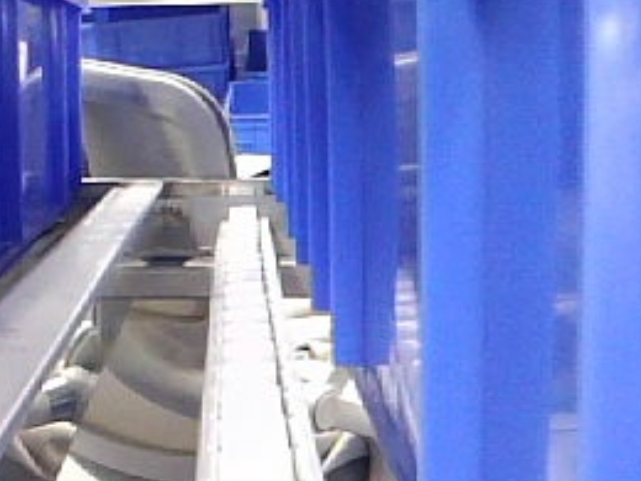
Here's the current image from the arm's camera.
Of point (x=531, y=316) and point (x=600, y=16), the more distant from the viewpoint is point (x=531, y=316).
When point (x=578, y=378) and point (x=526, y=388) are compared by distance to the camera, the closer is point (x=578, y=378).
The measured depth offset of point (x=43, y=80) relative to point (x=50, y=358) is 29.3 cm.
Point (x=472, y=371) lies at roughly 23.1 cm from the camera.
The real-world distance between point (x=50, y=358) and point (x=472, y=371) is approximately 28.6 cm.
